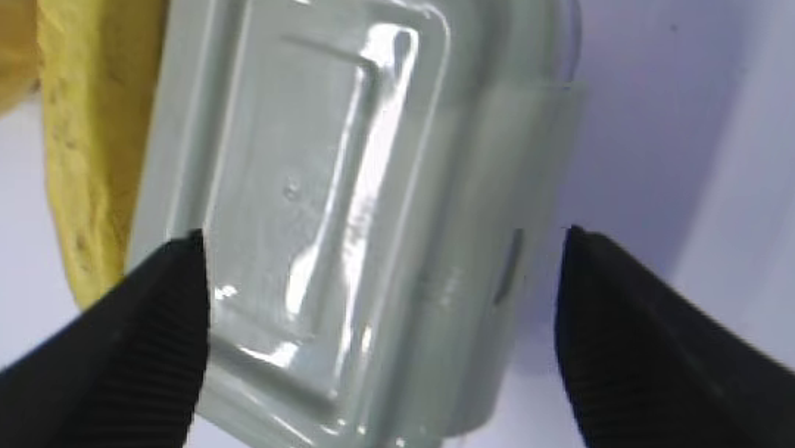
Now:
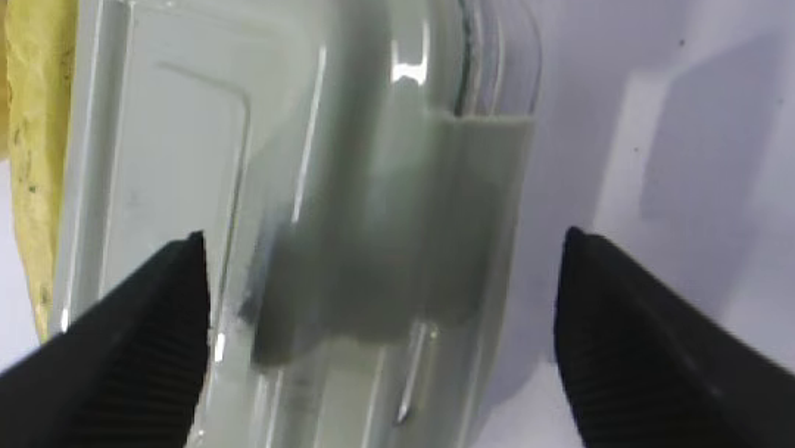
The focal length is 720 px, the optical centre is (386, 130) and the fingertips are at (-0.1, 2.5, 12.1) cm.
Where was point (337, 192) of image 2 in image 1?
[457, 145]
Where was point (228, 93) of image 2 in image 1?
[354, 65]
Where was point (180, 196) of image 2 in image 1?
[297, 146]
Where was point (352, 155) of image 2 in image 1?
[472, 116]
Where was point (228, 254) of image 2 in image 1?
[349, 190]
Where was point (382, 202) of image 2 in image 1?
[491, 154]
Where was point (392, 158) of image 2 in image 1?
[504, 119]
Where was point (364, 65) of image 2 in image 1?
[488, 46]
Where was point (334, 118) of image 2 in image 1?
[459, 88]
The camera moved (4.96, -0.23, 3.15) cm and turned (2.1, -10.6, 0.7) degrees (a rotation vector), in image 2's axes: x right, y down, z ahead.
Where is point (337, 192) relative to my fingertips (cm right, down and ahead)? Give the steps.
In image 1: (457, 145)
Lens distortion: small
With the camera's turn undone = (457, 145) rotated by (-2.1, 10.6, -0.7) degrees = (596, 171)
Parallax in x = 596 − 337 = 259 px
Pixels from centre = 596 − 386 = 210 px
Depth = (focal length × move right − pixels from centre × move ahead) / parallax = (720 × 4.96 − 210 × 3.15) / 259 = (3571.2 − 661.5) / 259 = 2909.7 / 259 = 11.2 cm
Right of the camera = (x − centre x) × depth / focal length = (337 − 386) × 11.2 / 720 = -0.8 cm
Down from the camera = (y − centre y) × depth / focal length = (192 − 130) × 11.2 / 720 = 1.0 cm
Offset = (right, down, depth) − fingertips = (-0.8, 1.0, 11.2) − (-0.1, 2.5, 12.1) = (-0.7, -1.5, -0.9) cm
Between the fingers? no
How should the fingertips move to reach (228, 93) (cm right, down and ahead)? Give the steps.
In image 1: (354, 65)
Lens distortion: small
With the camera's turn undone = (354, 65) rotated by (-2.1, 10.6, -0.7) degrees = (487, 91)
Parallax in x = 487 − 228 = 259 px
Pixels from centre = 487 − 386 = 101 px
Depth = (focal length × move right − pixels from centre × move ahead) / parallax = (720 × 4.96 − 101 × 3.15) / 259 = (3571.2 − 318.15) / 259 = 3253.05 / 259 = 12.6 cm
Right of the camera = (x − centre x) × depth / focal length = (228 − 386) × 12.6 / 720 = -2.8 cm
Down from the camera = (y − centre y) × depth / focal length = (93 − 130) × 12.6 / 720 = -0.6 cm
Offset = (right, down, depth) − fingertips = (-2.8, -0.6, 12.6) − (-0.1, 2.5, 12.1) = (-2.7, -3.1, 0.5) cm
Between the fingers? no
